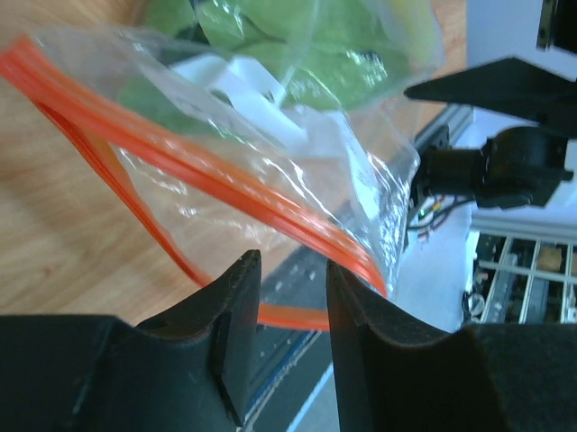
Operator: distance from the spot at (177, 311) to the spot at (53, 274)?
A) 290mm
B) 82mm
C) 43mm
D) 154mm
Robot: B)
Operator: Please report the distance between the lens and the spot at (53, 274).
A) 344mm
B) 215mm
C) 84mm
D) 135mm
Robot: D)
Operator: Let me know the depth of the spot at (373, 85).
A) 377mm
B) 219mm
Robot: B)
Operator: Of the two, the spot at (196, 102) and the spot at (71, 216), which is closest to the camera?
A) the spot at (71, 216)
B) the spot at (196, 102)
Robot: B)
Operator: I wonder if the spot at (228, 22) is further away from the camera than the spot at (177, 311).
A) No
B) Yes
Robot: B)
